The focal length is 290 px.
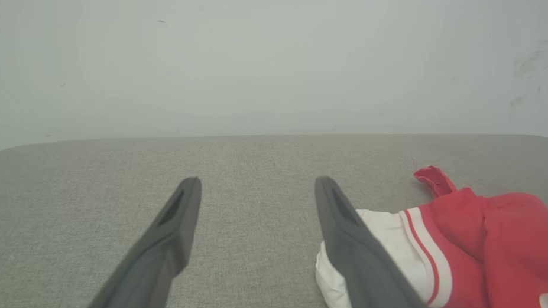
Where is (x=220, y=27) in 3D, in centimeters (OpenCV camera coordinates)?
(-10.3, -24.3, 55.9)

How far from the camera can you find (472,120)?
747 millimetres

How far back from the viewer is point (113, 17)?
0.521m

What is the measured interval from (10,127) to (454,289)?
0.799 metres

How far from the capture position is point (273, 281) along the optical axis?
230 mm

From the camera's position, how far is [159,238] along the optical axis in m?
0.073

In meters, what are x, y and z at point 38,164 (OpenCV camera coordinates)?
(-0.320, 0.014, 0.377)

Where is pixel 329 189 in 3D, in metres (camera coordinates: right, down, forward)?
(0.018, 0.012, 0.096)

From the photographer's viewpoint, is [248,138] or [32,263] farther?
[248,138]

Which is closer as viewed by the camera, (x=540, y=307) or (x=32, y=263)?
(x=540, y=307)

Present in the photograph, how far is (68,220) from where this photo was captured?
0.912 ft

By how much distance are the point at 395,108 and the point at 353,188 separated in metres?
0.429

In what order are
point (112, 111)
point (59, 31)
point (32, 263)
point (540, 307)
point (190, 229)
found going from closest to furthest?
point (190, 229)
point (540, 307)
point (32, 263)
point (59, 31)
point (112, 111)

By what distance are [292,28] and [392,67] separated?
0.243m

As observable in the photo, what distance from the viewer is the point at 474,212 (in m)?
0.249

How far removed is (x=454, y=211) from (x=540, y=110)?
775mm

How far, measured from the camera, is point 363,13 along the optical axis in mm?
587

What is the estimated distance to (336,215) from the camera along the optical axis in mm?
84

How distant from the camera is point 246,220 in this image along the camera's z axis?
290 mm

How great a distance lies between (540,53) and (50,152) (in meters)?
1.037

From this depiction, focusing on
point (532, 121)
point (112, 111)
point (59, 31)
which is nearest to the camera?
point (59, 31)

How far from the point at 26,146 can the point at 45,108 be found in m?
0.167

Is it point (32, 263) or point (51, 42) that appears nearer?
point (32, 263)
